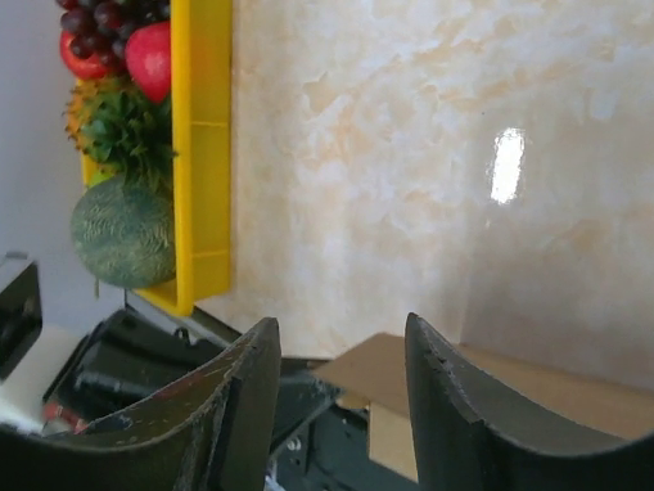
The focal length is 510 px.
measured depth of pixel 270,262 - 18.9 in.
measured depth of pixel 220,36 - 18.4 in.
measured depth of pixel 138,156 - 18.6 in.
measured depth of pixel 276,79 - 17.3 in.
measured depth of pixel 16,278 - 8.4 in.
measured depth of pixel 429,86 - 12.9 in.
